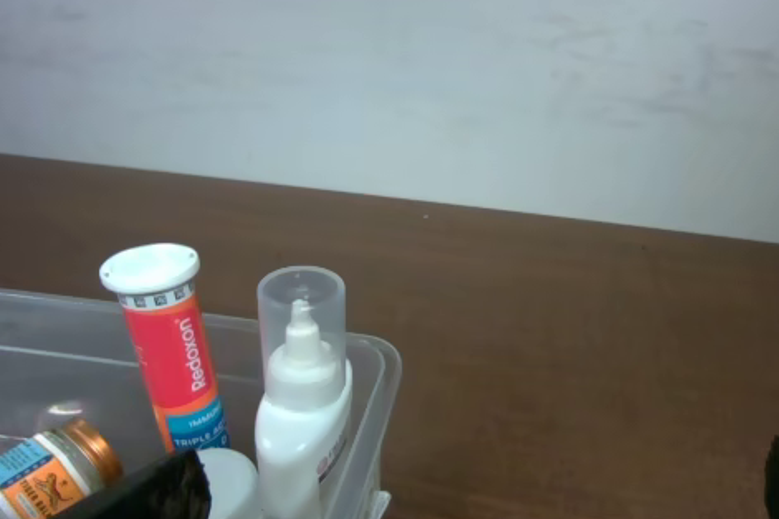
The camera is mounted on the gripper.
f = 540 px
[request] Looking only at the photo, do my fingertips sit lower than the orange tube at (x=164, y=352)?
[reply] Yes.
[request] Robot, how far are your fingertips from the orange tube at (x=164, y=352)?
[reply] About 16.5 centimeters from the orange tube at (x=164, y=352).
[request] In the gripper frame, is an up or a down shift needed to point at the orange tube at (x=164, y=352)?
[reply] Move down.
